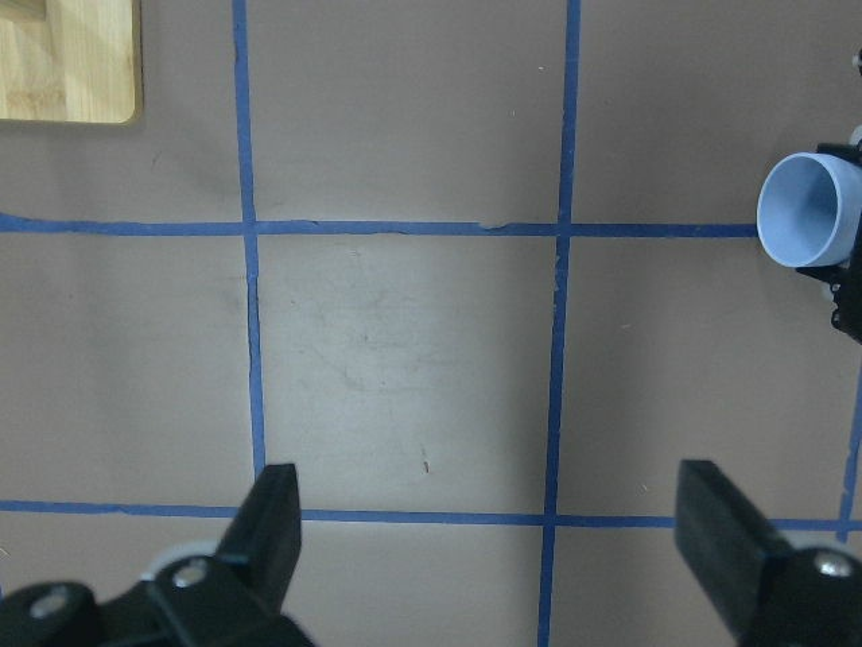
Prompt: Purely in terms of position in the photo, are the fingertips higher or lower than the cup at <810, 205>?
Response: lower

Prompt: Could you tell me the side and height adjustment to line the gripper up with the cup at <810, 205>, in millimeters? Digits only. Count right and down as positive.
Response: [241, -60]

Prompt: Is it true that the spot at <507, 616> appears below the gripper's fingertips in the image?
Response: yes

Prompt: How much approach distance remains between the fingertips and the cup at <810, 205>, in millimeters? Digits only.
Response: 308

